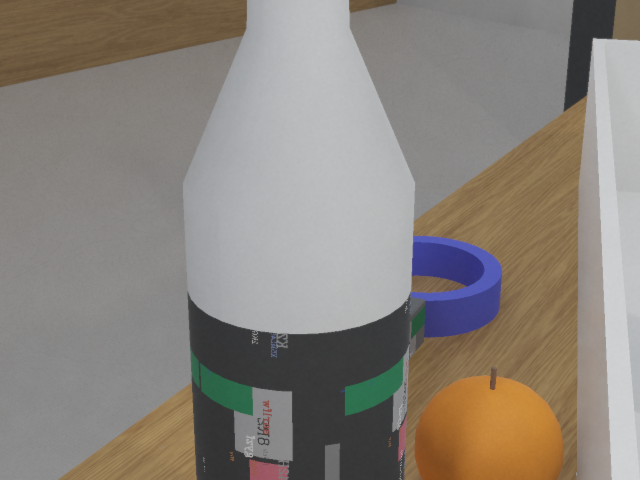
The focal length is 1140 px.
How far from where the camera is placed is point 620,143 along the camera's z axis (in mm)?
872

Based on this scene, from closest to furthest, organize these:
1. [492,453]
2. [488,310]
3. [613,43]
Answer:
[492,453]
[488,310]
[613,43]

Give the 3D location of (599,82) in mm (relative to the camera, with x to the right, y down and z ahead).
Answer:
(182, -102, 739)

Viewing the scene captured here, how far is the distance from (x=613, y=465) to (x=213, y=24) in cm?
422.9

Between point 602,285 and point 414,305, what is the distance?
0.193 m

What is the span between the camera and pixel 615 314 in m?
0.432

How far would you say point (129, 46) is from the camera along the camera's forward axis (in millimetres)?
4182

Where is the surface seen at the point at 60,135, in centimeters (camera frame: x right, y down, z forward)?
(-76.7, -30.9, 336.1)

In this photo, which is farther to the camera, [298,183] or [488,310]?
[488,310]

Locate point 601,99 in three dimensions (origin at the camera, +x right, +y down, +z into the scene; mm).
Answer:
(174, -87, 702)

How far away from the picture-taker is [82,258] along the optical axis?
99.97 inches

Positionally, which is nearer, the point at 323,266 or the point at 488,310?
the point at 323,266

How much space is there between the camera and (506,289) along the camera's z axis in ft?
2.395

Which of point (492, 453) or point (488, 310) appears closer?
point (492, 453)

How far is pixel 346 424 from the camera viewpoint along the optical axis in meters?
0.369

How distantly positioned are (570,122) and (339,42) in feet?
2.484

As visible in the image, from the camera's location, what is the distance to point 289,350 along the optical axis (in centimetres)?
35.5

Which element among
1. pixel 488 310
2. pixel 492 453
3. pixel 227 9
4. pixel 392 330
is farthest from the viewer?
pixel 227 9

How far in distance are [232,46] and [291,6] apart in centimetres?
413.0

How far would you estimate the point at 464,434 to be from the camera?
481 millimetres

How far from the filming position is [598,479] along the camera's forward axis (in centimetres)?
39.0

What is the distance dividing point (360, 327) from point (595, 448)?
11.9 centimetres

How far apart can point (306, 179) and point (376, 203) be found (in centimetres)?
2.4
